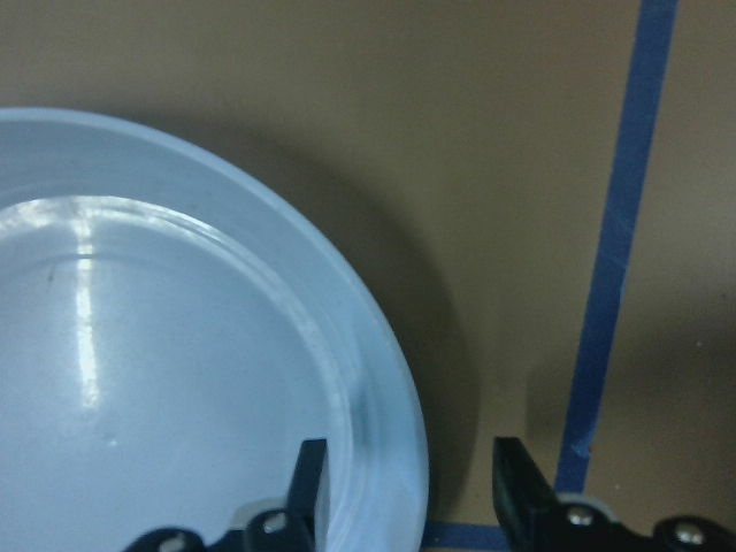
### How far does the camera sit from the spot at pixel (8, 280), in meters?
The camera is separated from the spot at pixel (8, 280) by 0.158 meters.

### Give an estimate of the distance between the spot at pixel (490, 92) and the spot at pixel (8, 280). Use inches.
The spot at pixel (490, 92) and the spot at pixel (8, 280) sit about 5.9 inches from each other.

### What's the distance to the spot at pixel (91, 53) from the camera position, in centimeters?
The distance from the camera to the spot at pixel (91, 53) is 14.9 centimeters.

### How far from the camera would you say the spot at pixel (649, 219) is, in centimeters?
From the lens, the spot at pixel (649, 219) is about 15.6 centimeters away.

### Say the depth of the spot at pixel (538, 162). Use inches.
Measured from the camera, the spot at pixel (538, 162) is 6.0 inches away.

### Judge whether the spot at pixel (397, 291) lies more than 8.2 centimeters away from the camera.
Yes.

